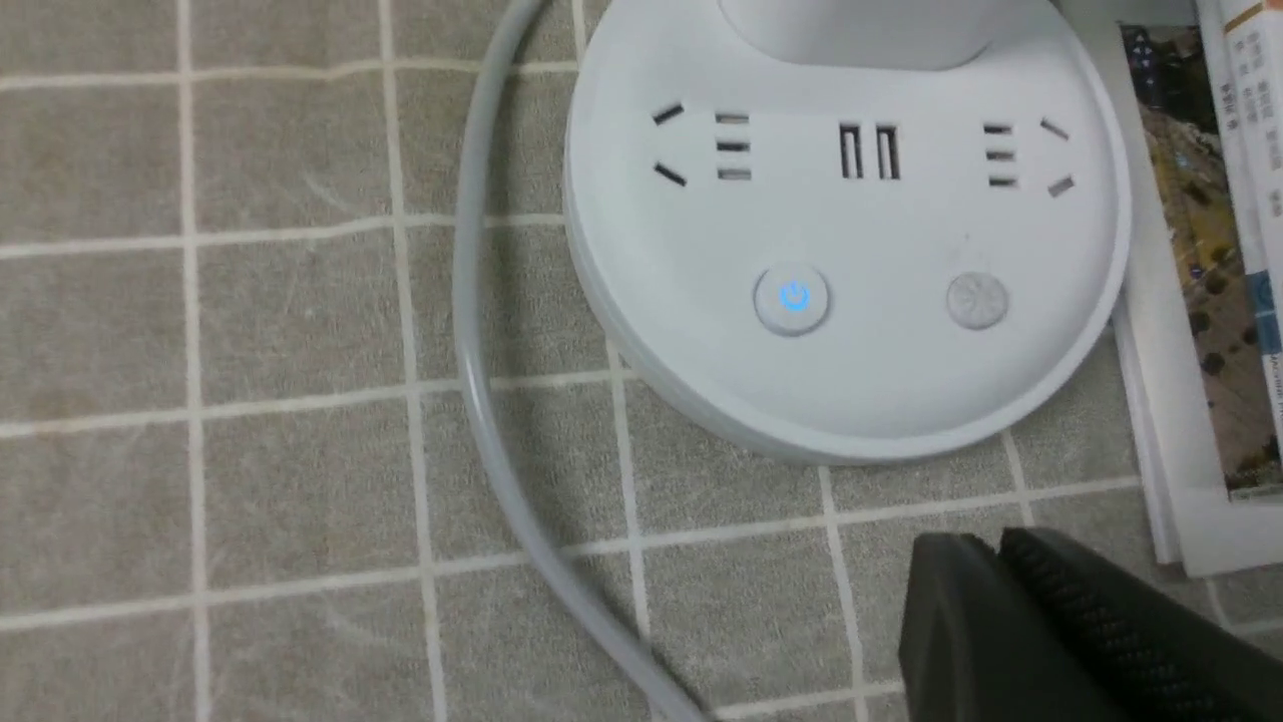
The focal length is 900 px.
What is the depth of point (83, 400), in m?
0.198
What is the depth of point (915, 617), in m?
0.114
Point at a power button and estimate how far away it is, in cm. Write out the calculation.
Position in the image: (790, 297)
Edges: (755, 299), (828, 299)
Size in the image = 828 − 755 = 73 px
Real size ≈ 1.6 cm
Distance from the camera = focal length × real size ÷ size in the image = 900 × 1.6 ÷ 73 = 19.7 cm
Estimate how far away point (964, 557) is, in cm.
10.7
